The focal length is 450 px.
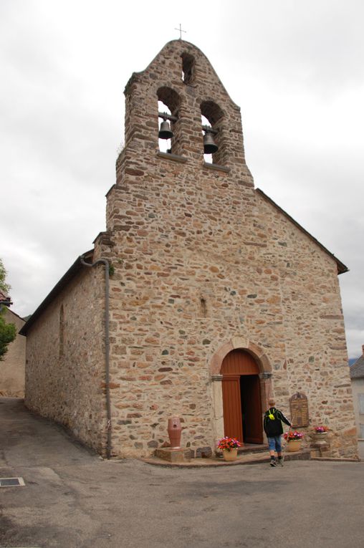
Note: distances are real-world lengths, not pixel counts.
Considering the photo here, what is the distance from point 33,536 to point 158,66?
38.3 ft

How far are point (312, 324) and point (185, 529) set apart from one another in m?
9.02

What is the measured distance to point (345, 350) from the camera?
13672 millimetres

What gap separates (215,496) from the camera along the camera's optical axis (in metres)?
6.77

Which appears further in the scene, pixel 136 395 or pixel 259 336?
pixel 259 336

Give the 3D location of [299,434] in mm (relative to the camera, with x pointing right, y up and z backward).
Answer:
(2935, -3997, -11305)

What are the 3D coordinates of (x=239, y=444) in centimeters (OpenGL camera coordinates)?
(132, -389, -1037)

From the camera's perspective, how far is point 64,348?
13625 millimetres

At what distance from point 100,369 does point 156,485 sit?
3147mm

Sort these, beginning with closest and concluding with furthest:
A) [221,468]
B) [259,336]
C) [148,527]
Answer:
1. [148,527]
2. [221,468]
3. [259,336]

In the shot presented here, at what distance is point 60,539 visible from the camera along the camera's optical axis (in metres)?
4.80

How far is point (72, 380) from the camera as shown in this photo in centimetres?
1236

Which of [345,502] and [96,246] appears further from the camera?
[96,246]

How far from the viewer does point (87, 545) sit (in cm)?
470

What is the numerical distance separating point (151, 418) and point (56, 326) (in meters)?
6.23

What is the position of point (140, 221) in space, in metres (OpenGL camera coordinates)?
(-1.04, 1.29, -11.21)

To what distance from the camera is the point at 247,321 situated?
12.1 meters

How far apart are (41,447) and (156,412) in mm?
2987

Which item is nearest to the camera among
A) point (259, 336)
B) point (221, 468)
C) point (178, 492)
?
point (178, 492)

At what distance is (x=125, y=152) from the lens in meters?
11.5

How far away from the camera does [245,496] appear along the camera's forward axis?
6.73m

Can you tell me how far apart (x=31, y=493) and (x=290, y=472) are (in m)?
4.76

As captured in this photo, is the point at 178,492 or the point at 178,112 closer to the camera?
the point at 178,492
